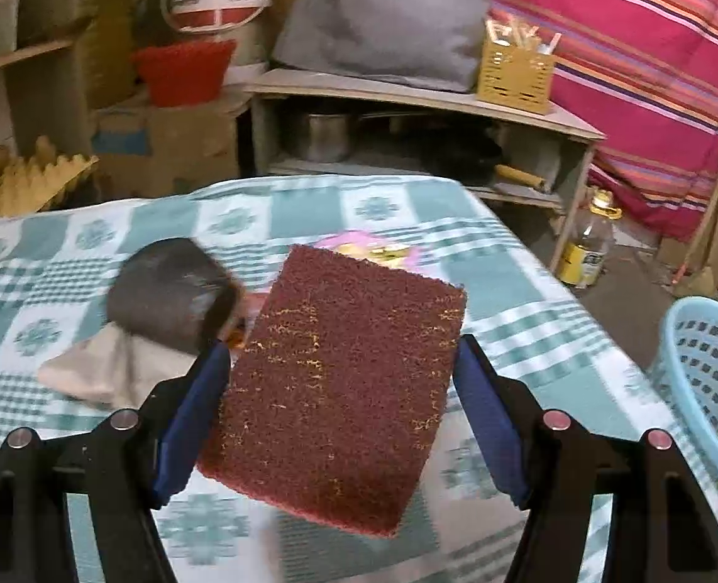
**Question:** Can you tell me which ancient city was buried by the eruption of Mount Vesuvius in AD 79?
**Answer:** Pompeii

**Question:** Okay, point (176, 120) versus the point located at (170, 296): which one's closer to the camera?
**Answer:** the point located at (170, 296)

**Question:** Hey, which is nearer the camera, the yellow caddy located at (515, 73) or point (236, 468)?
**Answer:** point (236, 468)

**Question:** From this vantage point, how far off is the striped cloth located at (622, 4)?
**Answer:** 72.3 cm

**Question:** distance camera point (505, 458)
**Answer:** 7.4 cm

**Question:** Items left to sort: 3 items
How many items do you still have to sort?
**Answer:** 3 items

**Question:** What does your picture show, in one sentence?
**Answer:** It shows a reddish-brown scouring pad between my gripper fingers over a table with a green and white cloth, in a cluttered room.

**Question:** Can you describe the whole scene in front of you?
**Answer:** My two gripper fingers are on either side of a reddish-brown scouring pad, above a table covered with a green and white patterned cloth. A dark rounded object, a beige cloth and a shiny pink and yellow wrapper are also on the table. Behind it are a low wooden shelf with a pot, a yellow basket, a red container, cardboard and a bright striped fabric.

